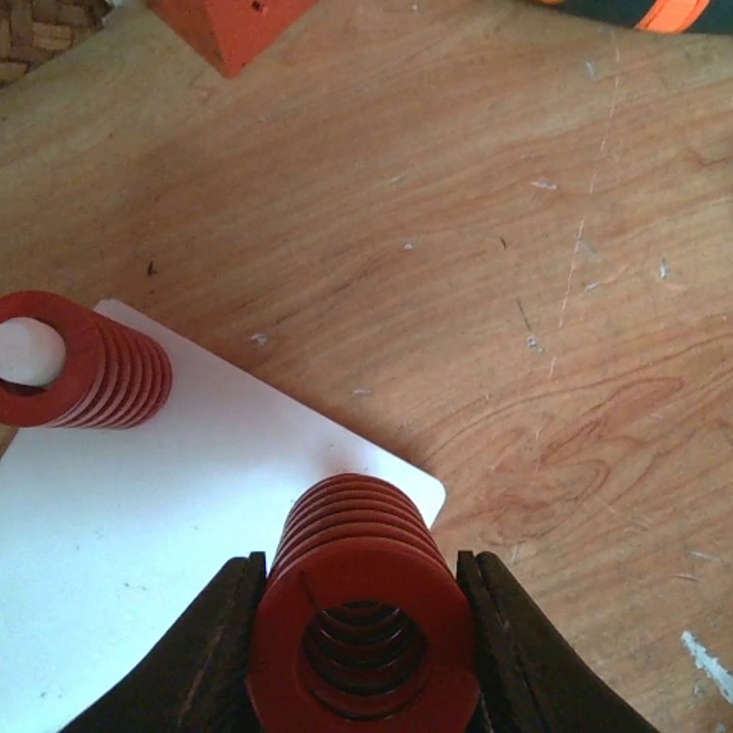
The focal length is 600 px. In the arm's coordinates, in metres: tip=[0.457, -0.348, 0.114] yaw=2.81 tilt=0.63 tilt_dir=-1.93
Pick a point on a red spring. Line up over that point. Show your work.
Red spring: pixel (361, 642)
Where the gripper would land: (364, 583)
Error right in the image: about 0.000 m
Error up in the image: about -0.009 m
Image right, in the arm's axes = (cos(yaw), sin(yaw)) = (cos(2.81), sin(2.81)) = (-0.946, 0.326)
Image up, in the arm's axes = (-sin(yaw), cos(yaw)) = (-0.326, -0.946)
Move = error right * image right + error up * image up = 0.000 * (-0.946, 0.326) + (-0.009) * (-0.326, -0.946) = (0.003, 0.009) m
New position = tip + move = (0.457, -0.348) + (0.003, 0.009) = (0.460, -0.339) m
Length of the move = sqrt(0.003^2 + 0.009^2) = 0.009 m
Lined up to begin with (within 0.02 m)? 0.009 < 0.02, so yes
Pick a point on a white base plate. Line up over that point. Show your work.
White base plate: pixel (93, 535)
Where the gripper would land: (364, 583)
Error right in the image: about -0.078 m
Error up in the image: about 0.000 m
Image right, in the arm's axes = (cos(yaw), sin(yaw)) = (cos(2.81), sin(2.81)) = (-0.946, 0.326)
Image up, in the arm's axes = (-sin(yaw), cos(yaw)) = (-0.326, -0.946)
Move = error right * image right + error up * image up = -0.078 * (-0.946, 0.326) + 0.000 * (-0.326, -0.946) = (0.074, -0.025) m
New position = tip + move = (0.457, -0.348) + (0.074, -0.025) = (0.531, -0.373) m
Length of the move = sqrt(0.074^2 + (-0.025)^2) = 0.078 m
Lined up to begin with (within 0.02 m)? 0.078 >= 0.02, so no
